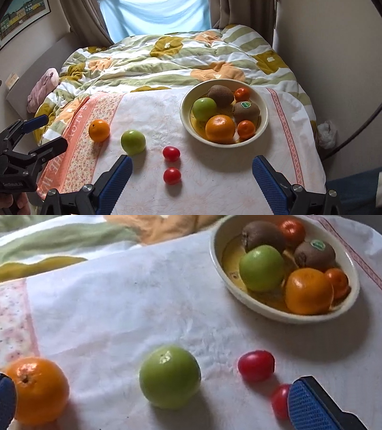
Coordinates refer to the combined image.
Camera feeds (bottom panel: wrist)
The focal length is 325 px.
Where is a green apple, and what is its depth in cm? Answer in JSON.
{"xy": [169, 376], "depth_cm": 25.0}
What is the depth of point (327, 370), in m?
0.299
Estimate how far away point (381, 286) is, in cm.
38.6
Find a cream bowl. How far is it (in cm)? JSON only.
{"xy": [353, 273], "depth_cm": 35.4}
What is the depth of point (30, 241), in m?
0.686
